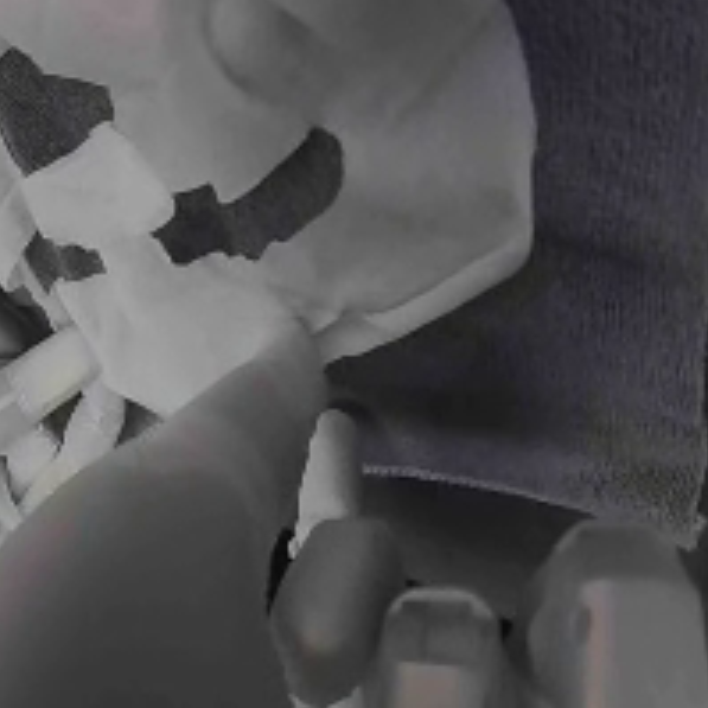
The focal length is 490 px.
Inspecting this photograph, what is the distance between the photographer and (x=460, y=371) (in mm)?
133

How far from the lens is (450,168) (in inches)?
3.55

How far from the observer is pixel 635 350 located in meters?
0.099

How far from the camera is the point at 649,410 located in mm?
108

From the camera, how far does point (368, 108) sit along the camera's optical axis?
0.284 ft

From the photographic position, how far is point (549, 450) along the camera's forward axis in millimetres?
136

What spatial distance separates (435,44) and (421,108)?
0.011 meters

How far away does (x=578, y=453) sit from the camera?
13.1 centimetres

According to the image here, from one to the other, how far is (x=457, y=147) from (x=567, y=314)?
37mm

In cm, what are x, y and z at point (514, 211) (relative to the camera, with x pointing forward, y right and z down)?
(9.2, 3.0, -2.2)

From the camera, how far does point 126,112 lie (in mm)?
96

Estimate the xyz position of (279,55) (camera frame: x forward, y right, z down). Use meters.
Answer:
(0.082, -0.010, -0.042)

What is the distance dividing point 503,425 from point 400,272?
5.3 centimetres

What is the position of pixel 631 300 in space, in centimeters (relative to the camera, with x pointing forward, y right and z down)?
(9.2, 5.4, -1.2)

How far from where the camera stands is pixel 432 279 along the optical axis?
0.354 ft

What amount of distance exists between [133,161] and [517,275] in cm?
8.6
